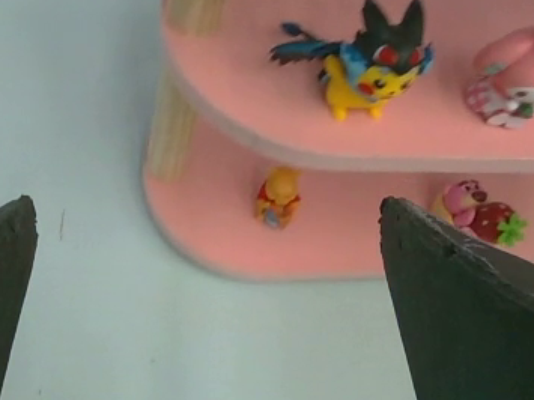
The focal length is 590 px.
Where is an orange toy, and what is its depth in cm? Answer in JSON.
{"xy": [279, 199], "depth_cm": 42.1}
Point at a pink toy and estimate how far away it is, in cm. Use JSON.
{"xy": [530, 68], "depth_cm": 28.2}
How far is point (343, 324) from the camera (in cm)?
44.2
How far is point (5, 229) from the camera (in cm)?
12.9
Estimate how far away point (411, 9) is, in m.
0.266
